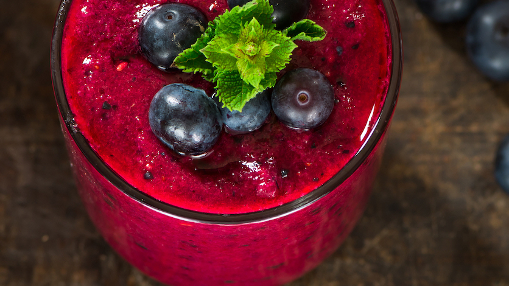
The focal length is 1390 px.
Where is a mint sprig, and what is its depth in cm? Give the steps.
Position in the image: (245, 51)
Edges: (183, 70), (313, 22)
Size in pixels = sqrt((313 - 183)^2 + (70 - 22)^2) = 139 px
Physical size: about 2.7 cm
Distance from the camera = focal length * physical size / size in pixels = 1390 * 2.7 / 139 = 27.0 cm
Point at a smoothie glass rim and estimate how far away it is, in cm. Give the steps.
Position in the image: (304, 197)
Edges: (53, 87), (401, 41)
Size in pixels = sqrt((401 - 53)^2 + (87 - 41)^2) = 351 px
Physical size: about 7.2 cm
Distance from the camera = focal length * physical size / size in pixels = 1390 * 7.2 / 351 = 28.5 cm
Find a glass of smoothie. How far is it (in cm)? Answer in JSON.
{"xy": [245, 173], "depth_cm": 28.0}
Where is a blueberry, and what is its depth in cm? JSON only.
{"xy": [506, 40], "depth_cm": 35.0}
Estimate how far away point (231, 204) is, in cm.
27.8
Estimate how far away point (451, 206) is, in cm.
35.8
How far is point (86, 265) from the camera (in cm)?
34.9
